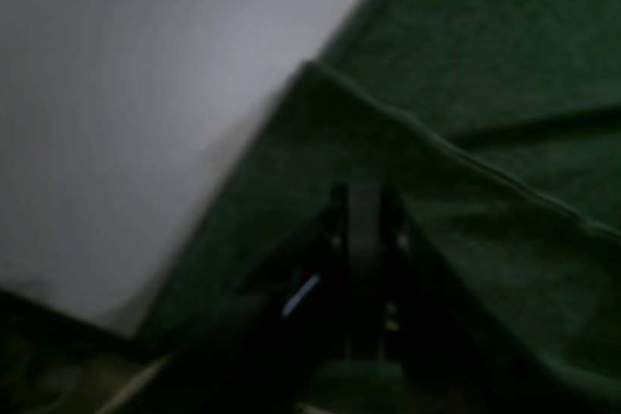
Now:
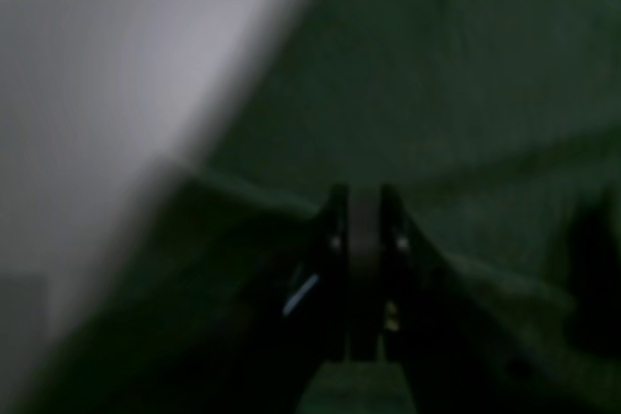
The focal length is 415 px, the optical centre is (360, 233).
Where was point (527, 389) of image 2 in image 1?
on the gripper
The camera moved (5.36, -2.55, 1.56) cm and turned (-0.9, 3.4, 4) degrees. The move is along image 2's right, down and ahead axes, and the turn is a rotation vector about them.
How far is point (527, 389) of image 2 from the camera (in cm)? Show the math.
Match in image 1: it moves with the camera, so can't triangulate
Depth by eye: about 5.6 cm
